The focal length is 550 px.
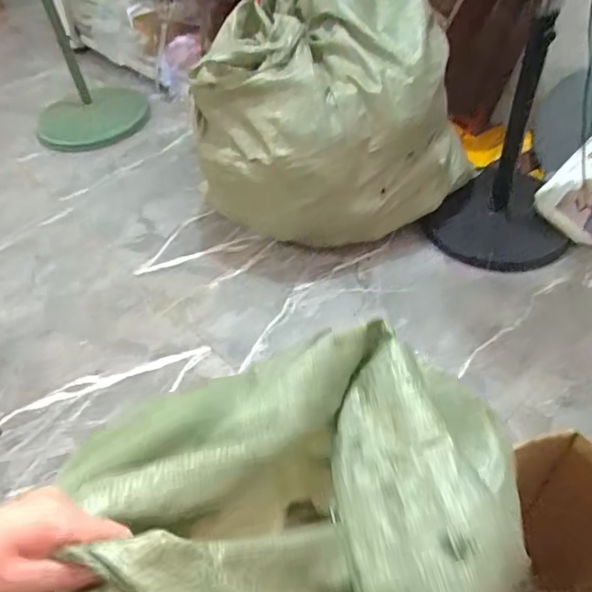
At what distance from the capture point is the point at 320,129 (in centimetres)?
126.8

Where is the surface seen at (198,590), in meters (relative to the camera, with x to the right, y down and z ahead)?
(-0.059, 0.177, 0.335)

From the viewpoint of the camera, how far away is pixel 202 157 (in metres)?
1.38

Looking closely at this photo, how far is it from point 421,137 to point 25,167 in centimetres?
154.5

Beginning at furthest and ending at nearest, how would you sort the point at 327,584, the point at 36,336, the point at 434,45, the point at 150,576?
the point at 36,336
the point at 434,45
the point at 327,584
the point at 150,576

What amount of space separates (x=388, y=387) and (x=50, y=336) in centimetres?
111.4

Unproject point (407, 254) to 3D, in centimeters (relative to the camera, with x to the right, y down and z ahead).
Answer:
(30.9, -11.4, 152.6)

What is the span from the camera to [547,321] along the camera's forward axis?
132.3cm

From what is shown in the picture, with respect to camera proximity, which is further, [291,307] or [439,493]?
[291,307]

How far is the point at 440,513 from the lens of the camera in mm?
521

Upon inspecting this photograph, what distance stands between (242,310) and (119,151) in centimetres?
91.3

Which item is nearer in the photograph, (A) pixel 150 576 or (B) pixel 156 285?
(A) pixel 150 576

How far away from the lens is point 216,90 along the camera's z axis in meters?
1.31

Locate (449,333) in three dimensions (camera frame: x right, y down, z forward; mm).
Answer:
(375, 91, 1346)

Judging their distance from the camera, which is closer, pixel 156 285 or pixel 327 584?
pixel 327 584

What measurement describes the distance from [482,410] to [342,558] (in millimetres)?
309

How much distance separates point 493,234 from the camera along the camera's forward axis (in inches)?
61.52

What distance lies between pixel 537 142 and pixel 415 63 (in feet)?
1.85

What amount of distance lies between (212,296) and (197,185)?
0.44m

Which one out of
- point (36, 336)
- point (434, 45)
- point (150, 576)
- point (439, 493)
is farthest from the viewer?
point (36, 336)

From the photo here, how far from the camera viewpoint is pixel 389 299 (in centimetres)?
142.8

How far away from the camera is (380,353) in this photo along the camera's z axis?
0.66 metres

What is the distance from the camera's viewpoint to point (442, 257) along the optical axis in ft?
4.98
